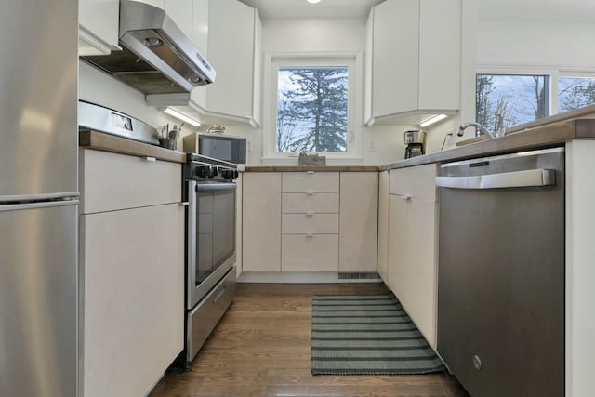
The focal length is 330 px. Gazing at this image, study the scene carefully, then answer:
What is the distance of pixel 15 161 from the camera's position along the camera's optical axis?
2.02ft

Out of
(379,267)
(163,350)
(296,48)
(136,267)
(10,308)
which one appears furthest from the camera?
(296,48)

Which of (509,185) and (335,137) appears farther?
(335,137)

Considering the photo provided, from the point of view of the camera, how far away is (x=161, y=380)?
1384mm

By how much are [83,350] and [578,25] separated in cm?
445

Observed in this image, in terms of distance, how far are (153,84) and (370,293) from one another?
206cm

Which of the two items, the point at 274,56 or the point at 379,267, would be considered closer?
the point at 379,267

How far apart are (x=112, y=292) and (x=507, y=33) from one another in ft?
12.5

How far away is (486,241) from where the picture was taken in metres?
1.01

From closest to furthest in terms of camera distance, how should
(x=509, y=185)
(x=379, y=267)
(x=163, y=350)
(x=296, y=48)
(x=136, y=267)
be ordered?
(x=509, y=185) → (x=136, y=267) → (x=163, y=350) → (x=379, y=267) → (x=296, y=48)

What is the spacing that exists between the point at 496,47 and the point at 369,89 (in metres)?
1.39

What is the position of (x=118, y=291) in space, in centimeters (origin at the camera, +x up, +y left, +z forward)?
(-27, 52, 96)

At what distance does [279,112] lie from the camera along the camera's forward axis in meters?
3.24

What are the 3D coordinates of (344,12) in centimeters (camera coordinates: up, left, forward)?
(169, -43, 301)

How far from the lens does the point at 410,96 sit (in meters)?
2.56

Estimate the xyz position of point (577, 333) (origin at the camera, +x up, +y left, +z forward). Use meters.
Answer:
(-0.28, -0.59, 0.70)

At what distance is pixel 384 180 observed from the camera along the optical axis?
2457 millimetres

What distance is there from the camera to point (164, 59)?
66.8 inches

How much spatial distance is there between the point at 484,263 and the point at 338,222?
1666mm

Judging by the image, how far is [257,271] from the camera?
106 inches

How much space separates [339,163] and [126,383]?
250cm

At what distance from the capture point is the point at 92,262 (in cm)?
85

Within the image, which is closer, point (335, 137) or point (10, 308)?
point (10, 308)
